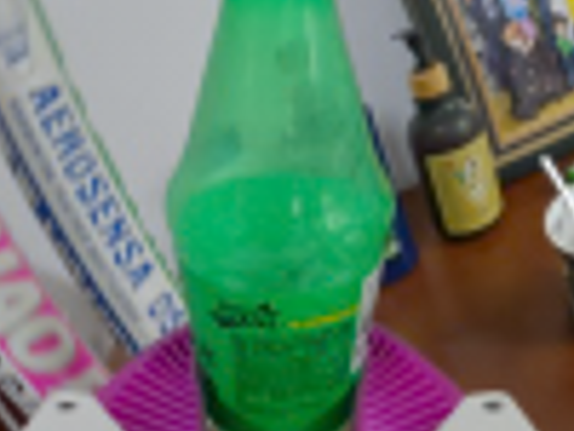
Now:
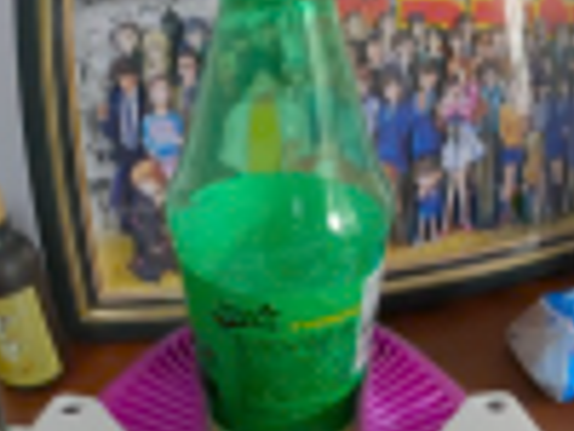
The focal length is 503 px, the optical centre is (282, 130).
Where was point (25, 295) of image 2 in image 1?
[478, 143]
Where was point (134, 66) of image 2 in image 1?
out of view
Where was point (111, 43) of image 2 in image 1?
out of view
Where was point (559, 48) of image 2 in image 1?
out of view
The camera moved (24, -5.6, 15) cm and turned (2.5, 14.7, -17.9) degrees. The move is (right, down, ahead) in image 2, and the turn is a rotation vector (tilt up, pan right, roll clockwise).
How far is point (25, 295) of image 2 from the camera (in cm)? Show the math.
Same point in image 1: (478, 143)
Lens distortion: too large to triangulate
Depth by eye ≈ 31.6 cm
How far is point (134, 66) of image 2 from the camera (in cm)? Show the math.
Same point in image 1: out of view, so can't triangulate
Depth by eye ≈ 39.3 cm
